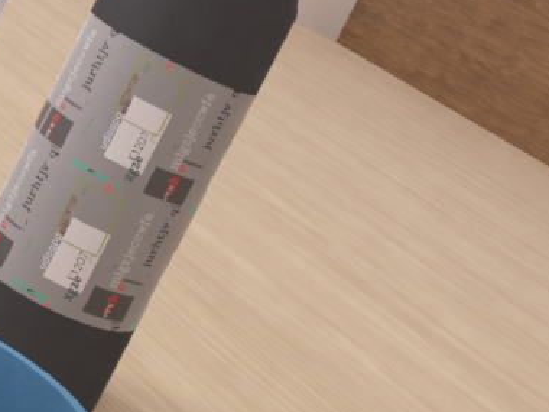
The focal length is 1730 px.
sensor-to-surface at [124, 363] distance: 0.820 m
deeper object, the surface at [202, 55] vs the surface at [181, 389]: the surface at [181, 389]
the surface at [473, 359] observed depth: 1.276 m
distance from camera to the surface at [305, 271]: 1.277 m
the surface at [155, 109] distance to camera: 0.675 m
